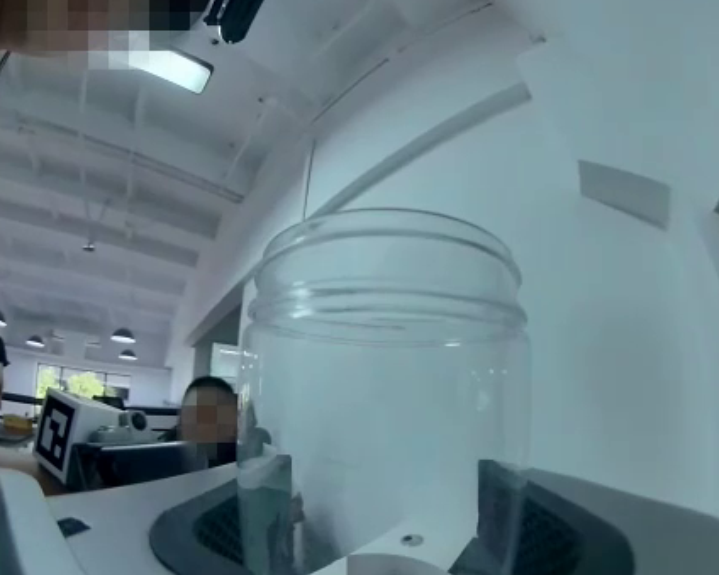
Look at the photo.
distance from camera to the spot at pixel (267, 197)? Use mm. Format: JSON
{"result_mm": 2193}

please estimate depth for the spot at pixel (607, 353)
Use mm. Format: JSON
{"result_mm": 402}

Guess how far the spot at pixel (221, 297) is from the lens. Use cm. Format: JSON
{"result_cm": 256.2}

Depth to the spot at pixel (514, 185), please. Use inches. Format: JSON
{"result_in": 27.0}

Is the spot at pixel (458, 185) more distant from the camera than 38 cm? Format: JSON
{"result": true}

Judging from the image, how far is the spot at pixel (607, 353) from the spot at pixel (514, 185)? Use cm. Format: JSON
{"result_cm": 54.1}

